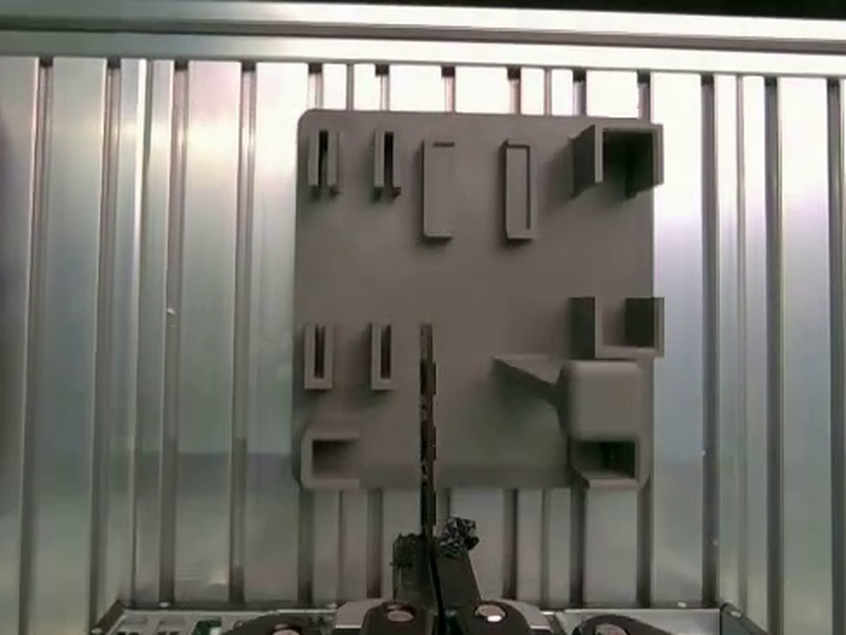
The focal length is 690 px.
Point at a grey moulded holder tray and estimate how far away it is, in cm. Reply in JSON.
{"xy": [500, 230], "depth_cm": 39.9}
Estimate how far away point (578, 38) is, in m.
0.418
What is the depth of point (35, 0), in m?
0.400
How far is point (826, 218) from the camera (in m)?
0.414
